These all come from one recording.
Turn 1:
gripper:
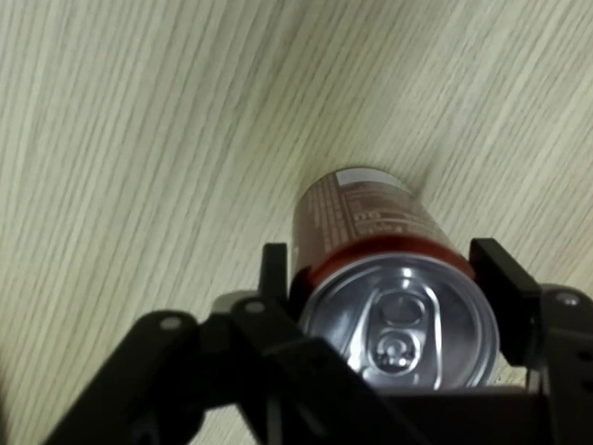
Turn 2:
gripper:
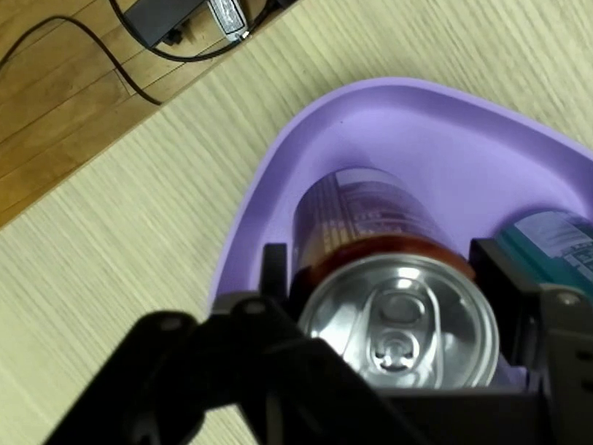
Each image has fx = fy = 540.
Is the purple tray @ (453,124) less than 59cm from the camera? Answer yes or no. yes
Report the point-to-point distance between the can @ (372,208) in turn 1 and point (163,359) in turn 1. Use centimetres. About 8.6cm, straight-line.
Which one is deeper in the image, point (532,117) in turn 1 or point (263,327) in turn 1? Point (532,117) in turn 1 is farther.
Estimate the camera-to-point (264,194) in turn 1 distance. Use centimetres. 24.0cm from the camera.
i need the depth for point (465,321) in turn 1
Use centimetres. Maybe 14.1cm.
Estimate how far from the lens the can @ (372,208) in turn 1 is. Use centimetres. Close to 16.7cm.
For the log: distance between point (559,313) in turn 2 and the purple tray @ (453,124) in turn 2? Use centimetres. It comes to 14.5cm.
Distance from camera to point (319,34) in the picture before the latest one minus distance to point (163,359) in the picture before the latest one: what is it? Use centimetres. That's about 11.5cm.
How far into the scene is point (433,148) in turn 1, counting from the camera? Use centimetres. Depth: 23.2cm.
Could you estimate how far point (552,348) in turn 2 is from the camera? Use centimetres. Estimated at 10.2cm.
